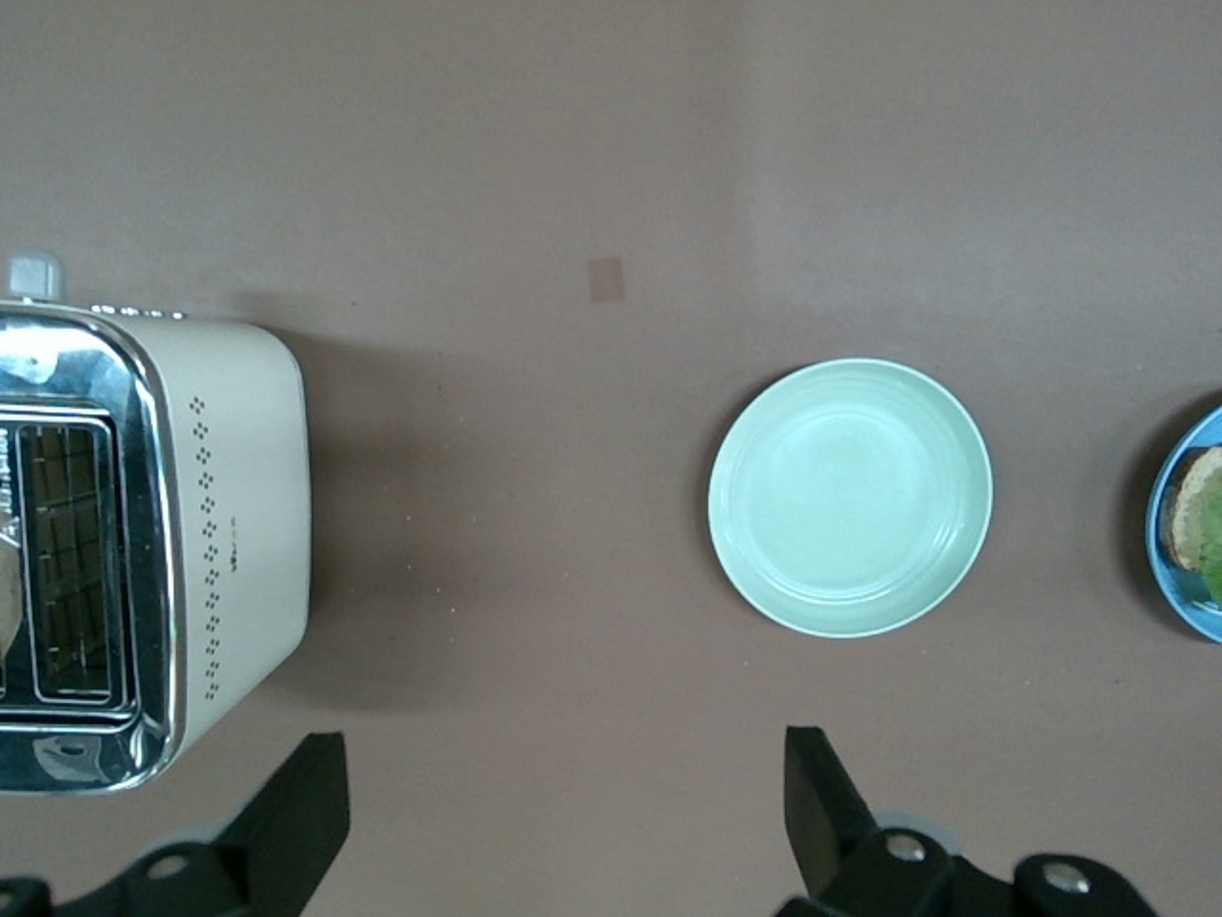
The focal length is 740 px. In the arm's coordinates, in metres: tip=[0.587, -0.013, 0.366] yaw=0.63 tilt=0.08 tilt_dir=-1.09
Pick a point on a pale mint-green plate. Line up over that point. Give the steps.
Pale mint-green plate: pixel (850, 488)
Where the gripper would land: (609, 466)
Gap right in the picture: about 0.174 m
Gap up in the picture: about -0.018 m
Picture right, in the arm's axes = (cos(yaw), sin(yaw)) = (cos(0.63), sin(0.63)) = (0.808, 0.589)
Picture up, in the arm's axes = (-sin(yaw), cos(yaw)) = (-0.589, 0.808)
Move = gap right * picture right + gap up * picture up = 0.174 * (0.808, 0.589) + (-0.018) * (-0.589, 0.808) = (0.151, 0.088) m
Goal = tip + move = (0.587, -0.013) + (0.151, 0.088) = (0.738, 0.075) m
Length of the move = sqrt(0.151^2 + 0.088^2) = 0.175 m
Already lined up (within 0.02 m)? 0.175 >= 0.02, so no
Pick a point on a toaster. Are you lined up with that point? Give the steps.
Toaster: pixel (155, 463)
Where the gripper would land: (609, 466)
Gap right in the picture: about -0.213 m
Gap up in the picture: about 0.038 m
Picture right, in the arm's axes = (cos(yaw), sin(yaw)) = (cos(0.63), sin(0.63)) = (0.808, 0.589)
Picture up, in the arm's axes = (-sin(yaw), cos(yaw)) = (-0.589, 0.808)
Move = gap right * picture right + gap up * picture up = -0.213 * (0.808, 0.589) + 0.038 * (-0.589, 0.808) = (-0.194, -0.095) m
Goal = tip + move = (0.587, -0.013) + (-0.194, -0.095) = (0.393, -0.108) m
Length of the move = sqrt((-0.194)^2 + (-0.095)^2) = 0.216 m
Lined up (within 0.02 m)? 0.216 >= 0.02, so no
